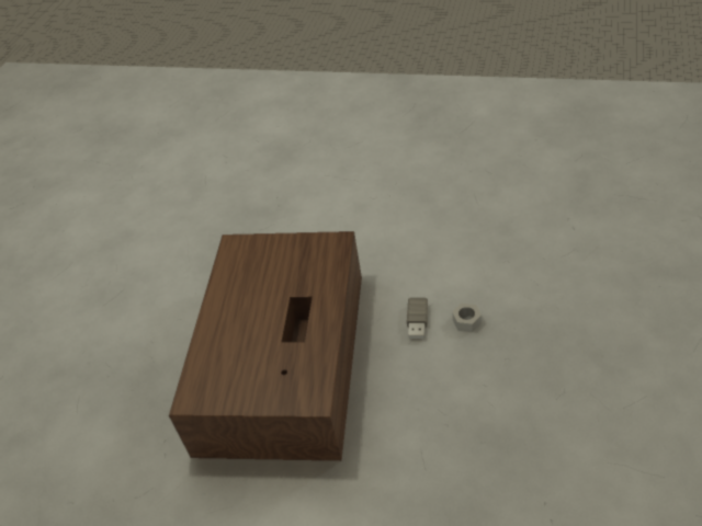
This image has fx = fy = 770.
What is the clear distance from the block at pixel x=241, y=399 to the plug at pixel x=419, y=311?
~0.04m
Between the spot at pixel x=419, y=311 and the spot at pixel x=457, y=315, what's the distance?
~0.03m
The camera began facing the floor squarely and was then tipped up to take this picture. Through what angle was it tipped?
~45°
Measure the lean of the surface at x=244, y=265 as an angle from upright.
~90°
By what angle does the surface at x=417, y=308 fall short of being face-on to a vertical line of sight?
~0°
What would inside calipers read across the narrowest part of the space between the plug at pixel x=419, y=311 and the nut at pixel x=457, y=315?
~0.02m
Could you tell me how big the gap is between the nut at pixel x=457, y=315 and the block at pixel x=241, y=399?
~0.07m
